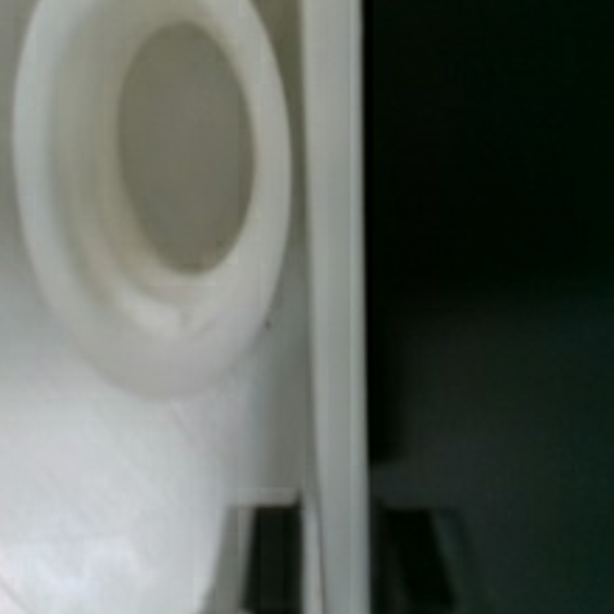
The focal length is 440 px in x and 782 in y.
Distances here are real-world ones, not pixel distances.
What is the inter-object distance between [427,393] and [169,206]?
1.89 inches

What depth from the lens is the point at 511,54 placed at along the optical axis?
3.21 inches

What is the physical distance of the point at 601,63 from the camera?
8.3cm

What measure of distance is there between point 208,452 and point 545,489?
0.062m

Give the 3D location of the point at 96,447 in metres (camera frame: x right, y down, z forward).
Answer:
(-0.042, 0.016, 0.088)

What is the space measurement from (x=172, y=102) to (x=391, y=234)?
39mm

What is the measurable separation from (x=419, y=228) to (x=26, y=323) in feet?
0.235

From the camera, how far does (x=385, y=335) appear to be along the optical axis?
7.0cm

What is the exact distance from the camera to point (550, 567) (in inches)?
3.31

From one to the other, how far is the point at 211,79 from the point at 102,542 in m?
0.058

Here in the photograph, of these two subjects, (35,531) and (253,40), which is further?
(35,531)

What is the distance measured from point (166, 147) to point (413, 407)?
0.160 feet

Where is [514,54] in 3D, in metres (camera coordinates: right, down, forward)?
(0.038, -0.026, 0.082)

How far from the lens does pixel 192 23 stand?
74 mm

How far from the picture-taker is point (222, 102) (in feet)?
0.250

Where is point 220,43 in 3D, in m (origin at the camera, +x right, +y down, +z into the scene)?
(-0.014, -0.025, 0.073)

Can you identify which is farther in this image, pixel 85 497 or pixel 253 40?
pixel 85 497

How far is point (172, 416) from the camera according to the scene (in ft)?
0.287

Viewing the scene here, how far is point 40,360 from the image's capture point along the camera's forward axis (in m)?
0.085

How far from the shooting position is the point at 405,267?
69mm
